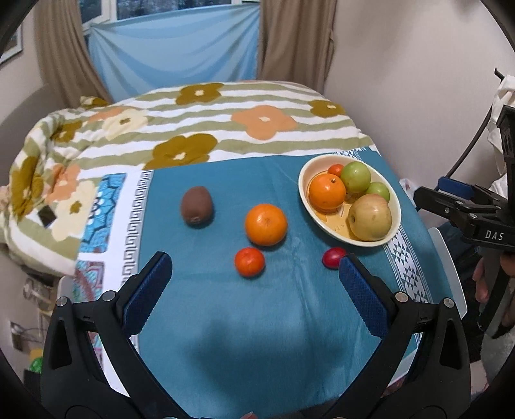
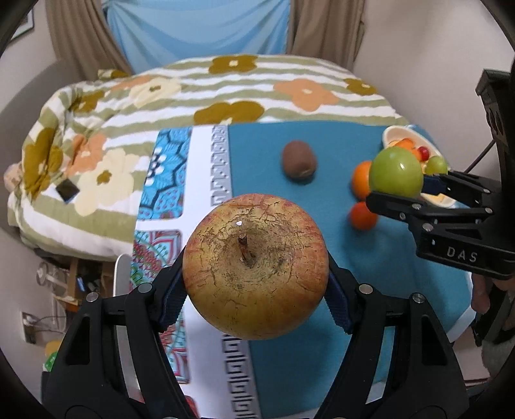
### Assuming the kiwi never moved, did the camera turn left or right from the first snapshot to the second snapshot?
left

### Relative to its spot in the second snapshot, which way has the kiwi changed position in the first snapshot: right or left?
left

